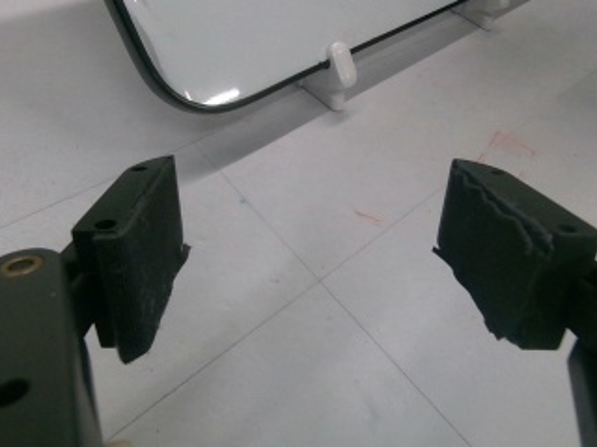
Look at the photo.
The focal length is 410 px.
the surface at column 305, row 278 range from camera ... 0.165 m
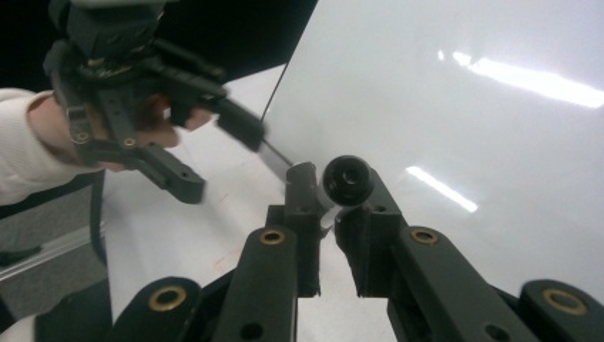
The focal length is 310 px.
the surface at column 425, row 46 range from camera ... 0.233 m
